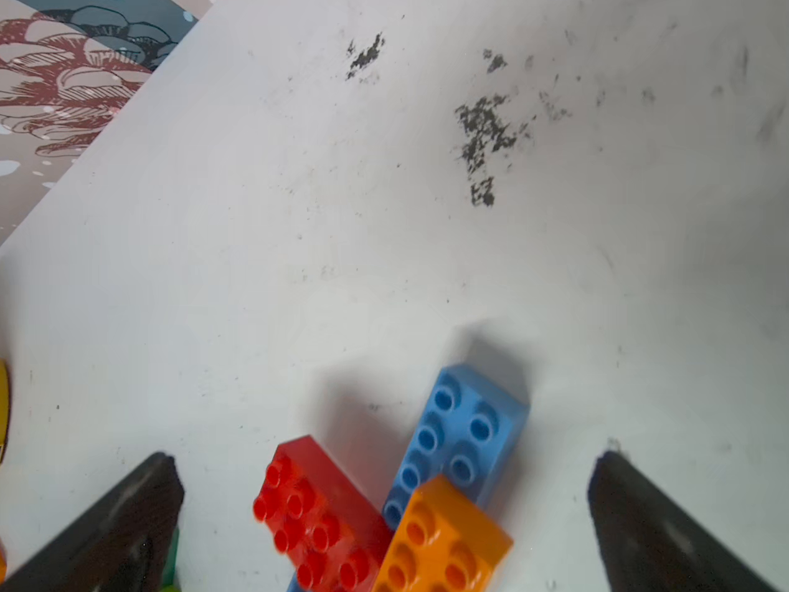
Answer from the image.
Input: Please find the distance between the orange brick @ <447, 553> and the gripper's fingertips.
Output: roughly 60 mm
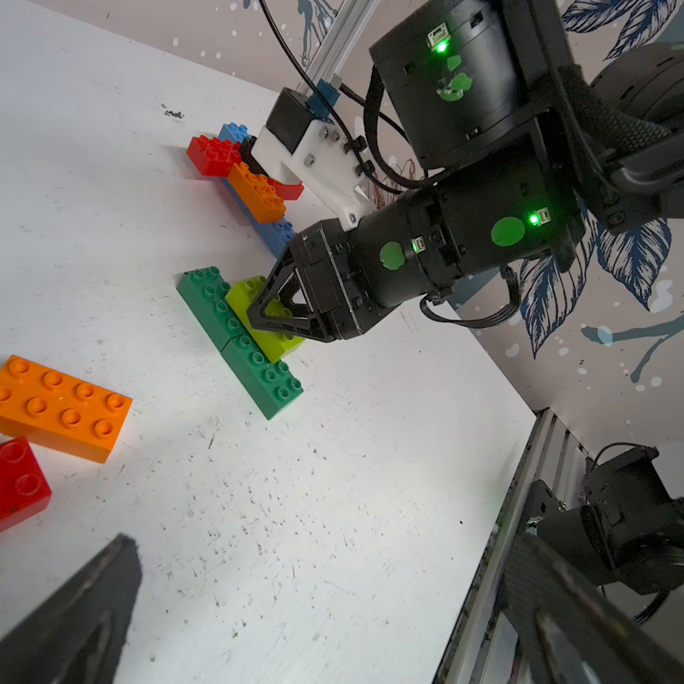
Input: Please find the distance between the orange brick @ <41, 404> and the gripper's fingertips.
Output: roughly 177 mm
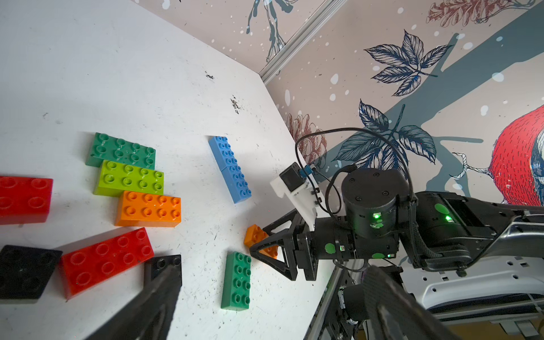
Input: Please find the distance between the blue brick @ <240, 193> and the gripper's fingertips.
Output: roughly 259 mm
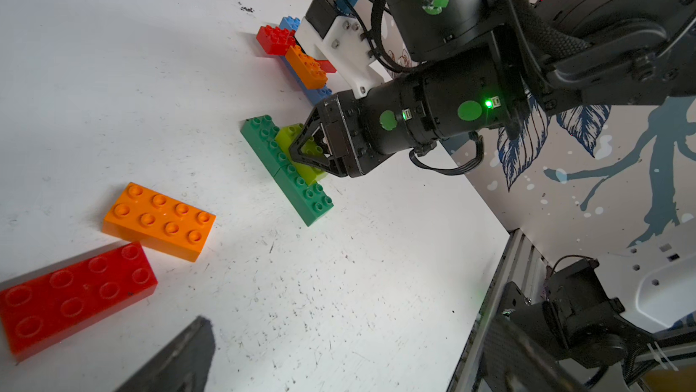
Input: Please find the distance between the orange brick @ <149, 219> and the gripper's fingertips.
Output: roughly 176 mm
